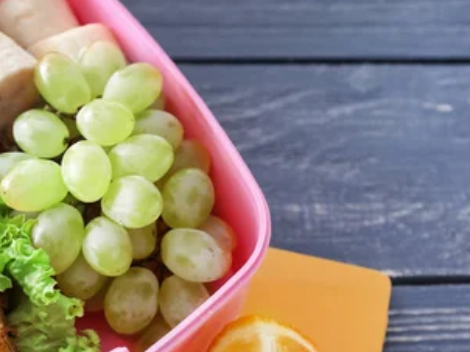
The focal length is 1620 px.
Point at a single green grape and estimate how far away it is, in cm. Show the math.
Position in the image: (59, 235)
Edges: (59, 203), (59, 273)
Apparent size = 273 - 203 = 70 px
True size ≈ 2.4 cm
Distance = focal length × true size / apparent size = 1620 × 2.4 / 70 = 55.5 cm
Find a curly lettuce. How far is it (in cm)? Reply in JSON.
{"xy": [36, 282], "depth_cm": 54.3}
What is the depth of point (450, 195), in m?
0.680
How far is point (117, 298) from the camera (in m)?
0.570
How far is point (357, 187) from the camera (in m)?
0.677
